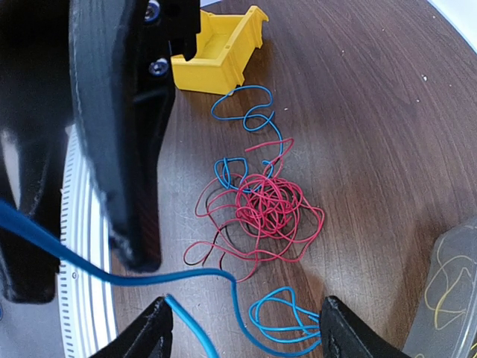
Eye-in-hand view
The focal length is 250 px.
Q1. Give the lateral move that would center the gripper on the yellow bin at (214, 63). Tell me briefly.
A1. Should be 38 millimeters to the left.

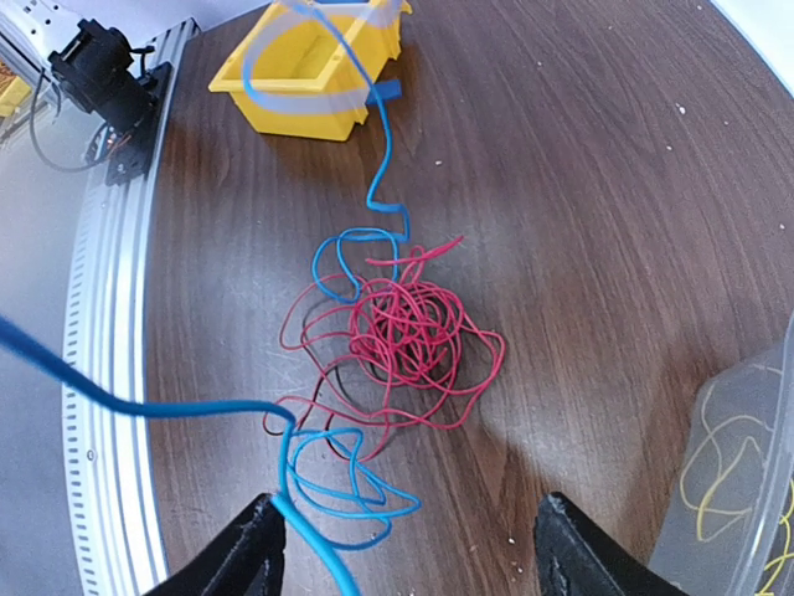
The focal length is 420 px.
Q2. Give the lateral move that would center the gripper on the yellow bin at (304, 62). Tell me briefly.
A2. Should be 106 millimeters to the left.

